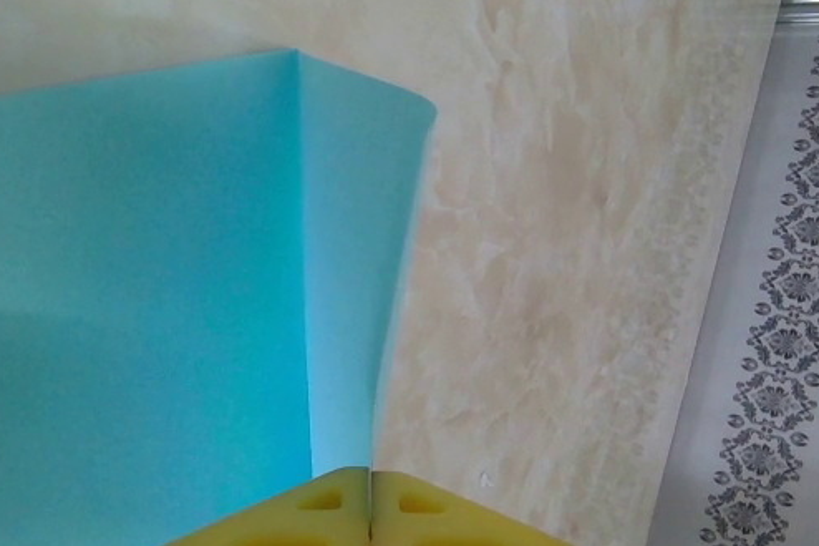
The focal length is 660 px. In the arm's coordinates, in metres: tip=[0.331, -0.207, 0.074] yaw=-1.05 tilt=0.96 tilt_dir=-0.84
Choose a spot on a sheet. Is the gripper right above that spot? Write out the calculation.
Sheet: pixel (93, 326)
Spot straight below the gripper: (128, 394)
Error right in the image ≈ -0.005 m
Error up in the image ≈ 0.016 m
Image right, in the arm's axes = (cos(yaw), sin(yaw)) = (cos(-1.05), sin(-1.05)) = (0.498, -0.867)
Image up, in the arm's axes = (-sin(yaw), cos(yaw)) = (0.867, 0.498)
Move = error right · image right + error up · image up = -0.005 · (0.498, -0.867) + 0.016 · (0.867, 0.498) = (0.011, 0.012) m
Goal = tip + move = (0.331, -0.207) + (0.011, 0.012) = (0.342, -0.195) m
Distance to move = √(0.011² + 0.012²) = 0.016 m
Lined up (within 0.02 m)? 0.016 < 0.02, so yes
